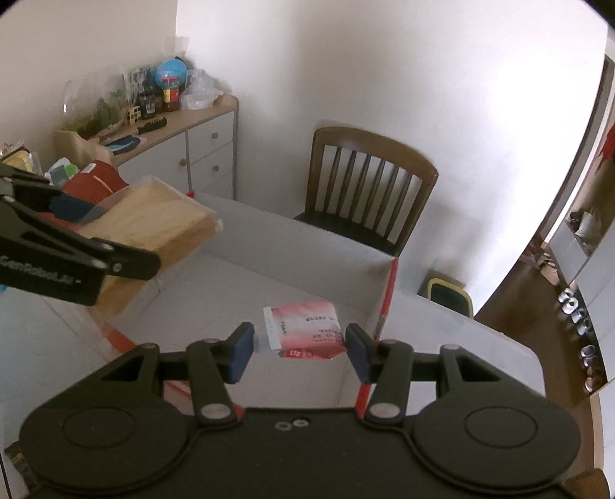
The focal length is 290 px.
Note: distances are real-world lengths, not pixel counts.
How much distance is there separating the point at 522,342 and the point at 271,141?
5.833ft

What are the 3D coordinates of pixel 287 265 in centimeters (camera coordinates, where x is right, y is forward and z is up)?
(-1.9, 37.2, -0.3)

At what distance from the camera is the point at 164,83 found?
0.82 meters

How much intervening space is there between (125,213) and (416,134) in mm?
930

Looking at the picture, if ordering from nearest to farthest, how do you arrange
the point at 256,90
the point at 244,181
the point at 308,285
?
the point at 308,285, the point at 256,90, the point at 244,181

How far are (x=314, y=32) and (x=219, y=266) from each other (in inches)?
33.27

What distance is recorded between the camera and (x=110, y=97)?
64.3 centimetres

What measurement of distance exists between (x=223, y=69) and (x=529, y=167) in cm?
118.6

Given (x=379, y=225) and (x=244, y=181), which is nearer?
(x=379, y=225)

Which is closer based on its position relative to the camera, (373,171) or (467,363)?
(467,363)

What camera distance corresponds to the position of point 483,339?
365 mm

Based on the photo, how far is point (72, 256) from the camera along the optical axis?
0.09 metres

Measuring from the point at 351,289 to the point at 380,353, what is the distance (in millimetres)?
260

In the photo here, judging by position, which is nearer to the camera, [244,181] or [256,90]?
[256,90]

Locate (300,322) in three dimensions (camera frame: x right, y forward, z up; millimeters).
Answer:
(-1, 130, -27)

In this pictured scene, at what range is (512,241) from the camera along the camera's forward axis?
921 millimetres

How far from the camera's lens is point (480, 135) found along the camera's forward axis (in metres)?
0.74

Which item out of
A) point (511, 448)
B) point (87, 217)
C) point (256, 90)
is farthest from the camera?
point (256, 90)

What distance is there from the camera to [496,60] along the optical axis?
1.825 ft

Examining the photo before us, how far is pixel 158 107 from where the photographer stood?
0.83m

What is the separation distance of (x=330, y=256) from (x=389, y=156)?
706 millimetres

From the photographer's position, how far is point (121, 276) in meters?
0.14

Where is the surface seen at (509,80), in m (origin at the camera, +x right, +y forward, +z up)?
(0.651, 0.579, 0.573)
